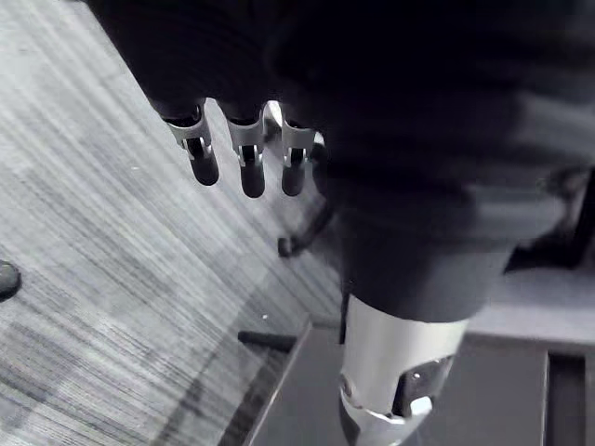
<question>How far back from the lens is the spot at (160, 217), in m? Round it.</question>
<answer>0.63 meters</answer>
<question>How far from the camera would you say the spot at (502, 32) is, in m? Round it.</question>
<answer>0.03 meters</answer>
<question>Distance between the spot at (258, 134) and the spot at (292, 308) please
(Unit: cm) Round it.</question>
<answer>76 centimeters</answer>
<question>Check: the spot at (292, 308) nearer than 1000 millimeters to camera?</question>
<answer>Yes</answer>
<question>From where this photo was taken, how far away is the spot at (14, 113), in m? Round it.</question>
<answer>0.48 meters</answer>
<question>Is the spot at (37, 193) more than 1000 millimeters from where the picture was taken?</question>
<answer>No</answer>
